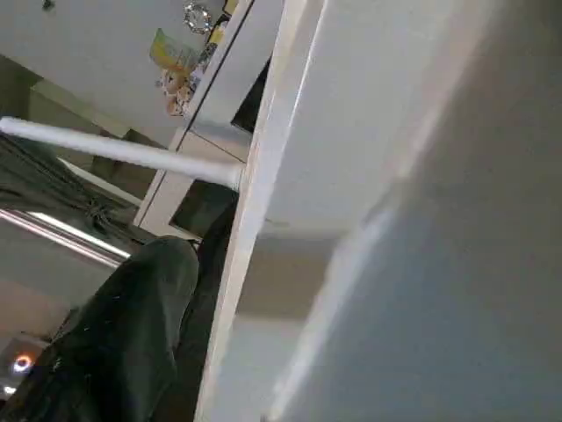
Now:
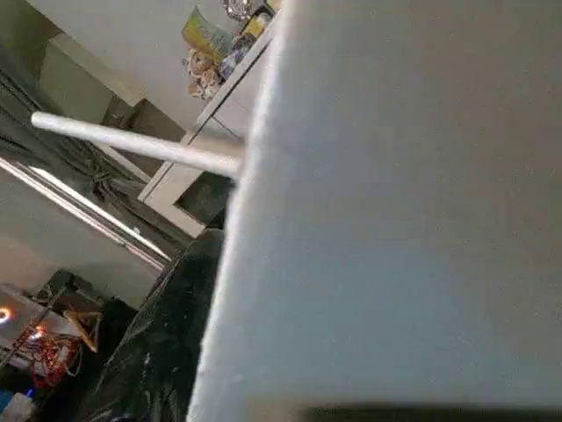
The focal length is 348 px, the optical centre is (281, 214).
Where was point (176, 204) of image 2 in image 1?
[171, 223]
